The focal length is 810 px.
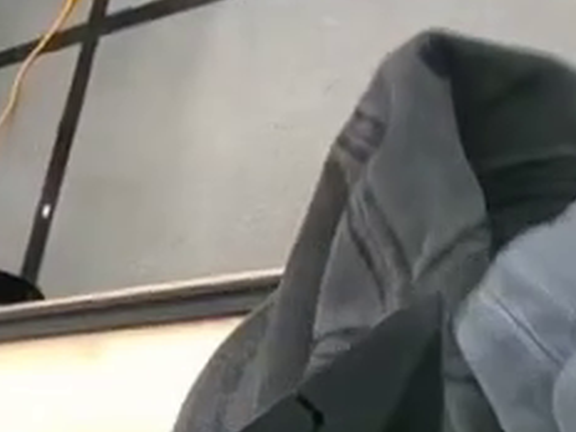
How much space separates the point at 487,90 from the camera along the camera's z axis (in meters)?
0.191

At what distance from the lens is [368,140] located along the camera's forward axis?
0.191 meters

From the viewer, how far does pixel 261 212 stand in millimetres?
1887

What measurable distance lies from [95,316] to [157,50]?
182.0 cm

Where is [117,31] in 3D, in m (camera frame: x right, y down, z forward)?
(-0.486, -0.552, 2.527)

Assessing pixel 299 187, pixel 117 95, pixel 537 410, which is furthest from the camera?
pixel 117 95

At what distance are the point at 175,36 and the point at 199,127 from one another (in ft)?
1.182

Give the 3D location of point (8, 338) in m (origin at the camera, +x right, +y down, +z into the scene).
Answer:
(-0.215, 0.097, 0.708)

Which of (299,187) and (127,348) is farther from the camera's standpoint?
(299,187)

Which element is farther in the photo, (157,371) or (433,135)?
(157,371)

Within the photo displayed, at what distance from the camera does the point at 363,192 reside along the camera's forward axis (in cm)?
18.6

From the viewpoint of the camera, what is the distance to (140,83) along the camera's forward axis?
2363 millimetres

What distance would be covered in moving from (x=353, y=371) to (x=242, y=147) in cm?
194.2

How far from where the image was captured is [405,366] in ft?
0.260

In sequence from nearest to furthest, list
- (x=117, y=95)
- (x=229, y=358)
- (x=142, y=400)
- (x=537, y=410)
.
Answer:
(x=537, y=410)
(x=229, y=358)
(x=142, y=400)
(x=117, y=95)

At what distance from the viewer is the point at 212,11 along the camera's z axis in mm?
2287

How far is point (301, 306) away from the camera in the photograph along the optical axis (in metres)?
0.210

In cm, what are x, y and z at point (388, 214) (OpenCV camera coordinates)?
(2.3, 0.0, 18.0)

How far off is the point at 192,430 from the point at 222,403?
0.062 feet

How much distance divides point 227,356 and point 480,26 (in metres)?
1.522

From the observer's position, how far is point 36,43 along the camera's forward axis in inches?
109.35

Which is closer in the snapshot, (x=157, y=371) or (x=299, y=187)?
(x=157, y=371)

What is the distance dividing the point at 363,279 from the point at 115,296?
47.3 centimetres
